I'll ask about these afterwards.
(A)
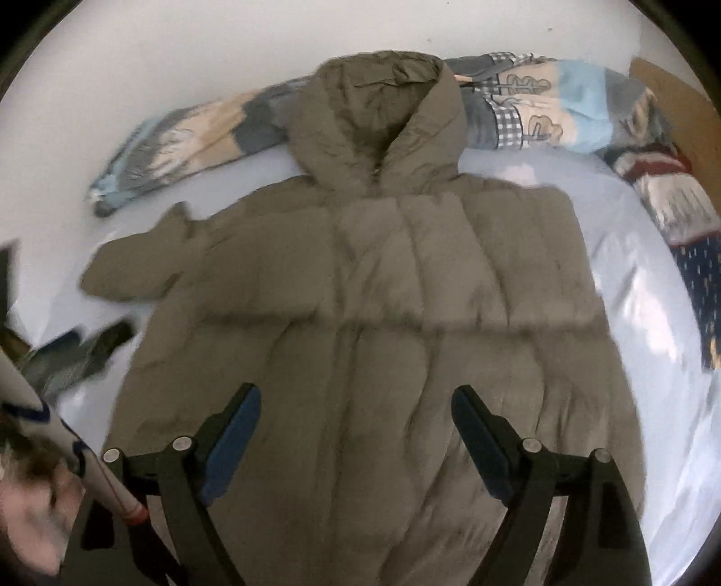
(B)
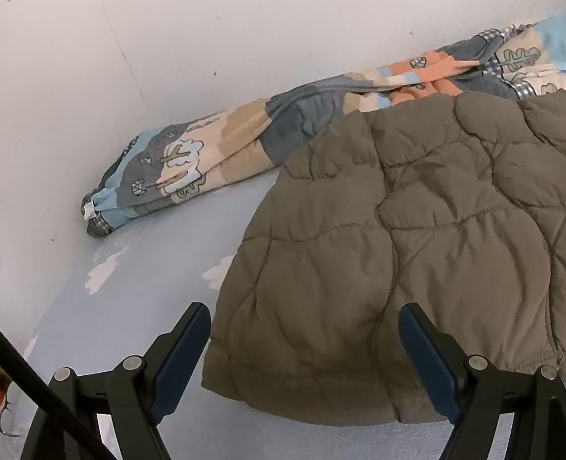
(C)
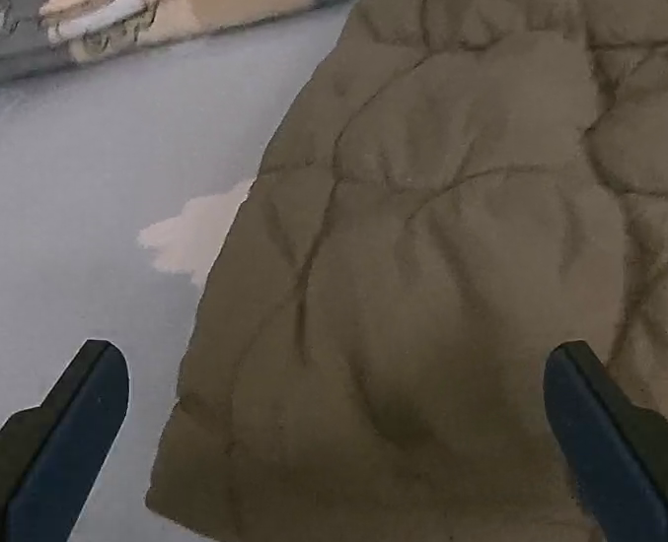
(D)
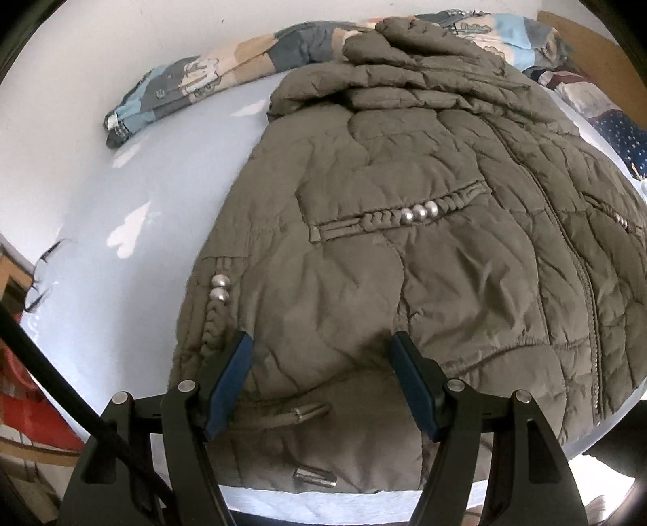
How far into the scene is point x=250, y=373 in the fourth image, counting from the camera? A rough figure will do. Looks like 11cm.
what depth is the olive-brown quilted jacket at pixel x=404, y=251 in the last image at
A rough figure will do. 14cm.
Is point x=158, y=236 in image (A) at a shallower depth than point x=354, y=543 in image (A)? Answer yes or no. no
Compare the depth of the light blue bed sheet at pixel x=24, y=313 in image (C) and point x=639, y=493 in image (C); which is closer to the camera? Should be point x=639, y=493 in image (C).
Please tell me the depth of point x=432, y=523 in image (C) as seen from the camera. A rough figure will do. Depth: 14cm.
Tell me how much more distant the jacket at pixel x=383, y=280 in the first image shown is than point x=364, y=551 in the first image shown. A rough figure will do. Looks like 10cm.
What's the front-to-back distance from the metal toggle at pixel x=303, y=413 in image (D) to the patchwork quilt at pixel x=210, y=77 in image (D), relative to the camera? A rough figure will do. Approximately 39cm.
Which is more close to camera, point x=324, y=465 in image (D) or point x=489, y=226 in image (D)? It's point x=324, y=465 in image (D).
